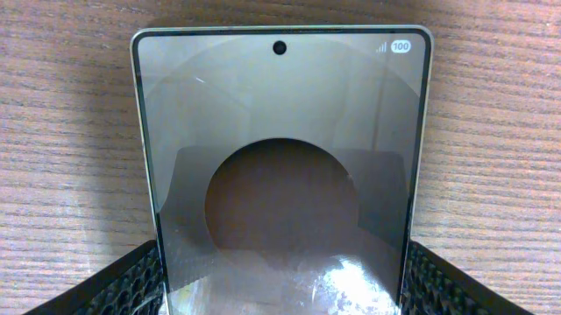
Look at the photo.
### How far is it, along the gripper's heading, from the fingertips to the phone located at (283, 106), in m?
0.009 meters forward.

